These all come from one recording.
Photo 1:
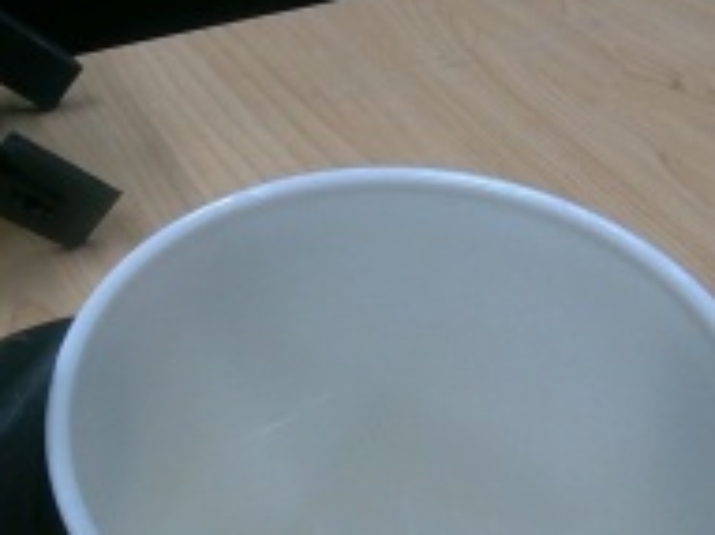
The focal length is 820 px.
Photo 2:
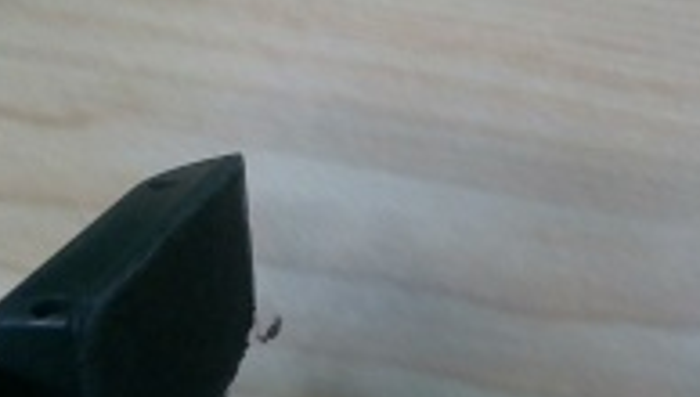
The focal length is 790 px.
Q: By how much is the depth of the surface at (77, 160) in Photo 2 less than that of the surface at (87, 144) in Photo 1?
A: 175 millimetres
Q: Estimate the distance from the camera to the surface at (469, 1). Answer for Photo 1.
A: 421 millimetres
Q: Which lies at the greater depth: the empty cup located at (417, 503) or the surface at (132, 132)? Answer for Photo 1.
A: the surface at (132, 132)
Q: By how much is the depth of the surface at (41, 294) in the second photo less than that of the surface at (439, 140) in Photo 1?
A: 249 millimetres
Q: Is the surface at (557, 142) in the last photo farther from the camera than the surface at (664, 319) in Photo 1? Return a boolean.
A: true
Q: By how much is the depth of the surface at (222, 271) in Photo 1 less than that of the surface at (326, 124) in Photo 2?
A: 37 millimetres
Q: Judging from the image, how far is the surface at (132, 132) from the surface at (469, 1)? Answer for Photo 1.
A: 192 millimetres
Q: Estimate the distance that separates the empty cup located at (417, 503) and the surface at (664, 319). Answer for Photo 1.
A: 64 millimetres
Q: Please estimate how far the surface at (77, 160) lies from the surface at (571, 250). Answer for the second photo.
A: 83 millimetres
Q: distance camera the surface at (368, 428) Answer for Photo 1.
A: 131 millimetres
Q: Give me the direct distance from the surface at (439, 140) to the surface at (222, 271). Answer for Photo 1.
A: 231 millimetres
